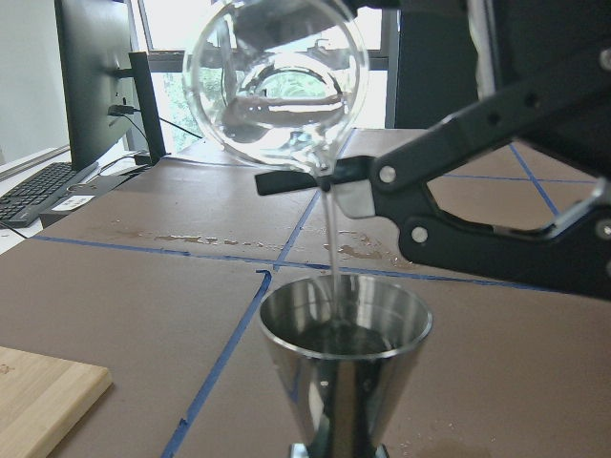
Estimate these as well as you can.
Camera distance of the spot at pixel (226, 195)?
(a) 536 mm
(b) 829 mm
b
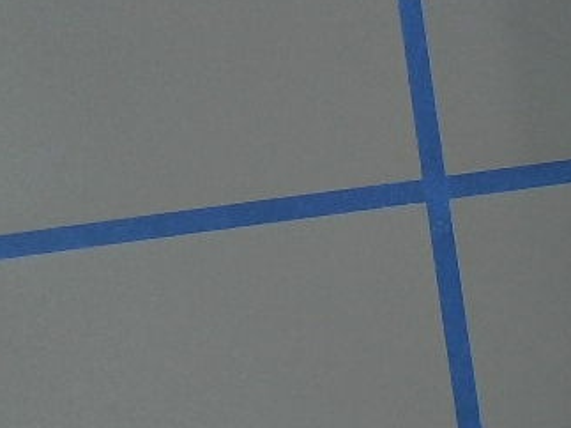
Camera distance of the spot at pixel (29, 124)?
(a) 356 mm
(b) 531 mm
a
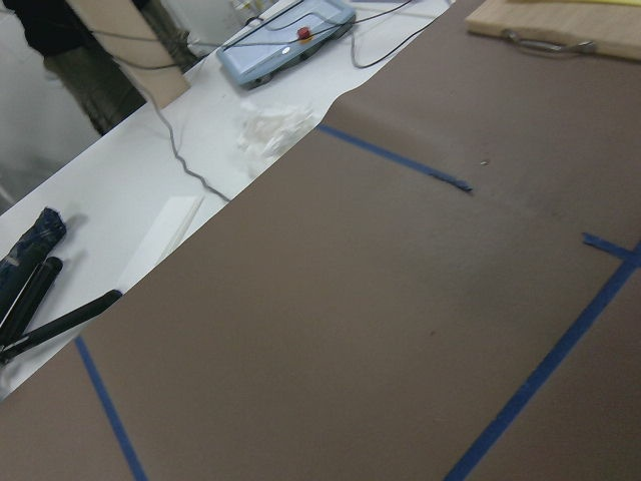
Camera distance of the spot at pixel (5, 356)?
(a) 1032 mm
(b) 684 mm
b
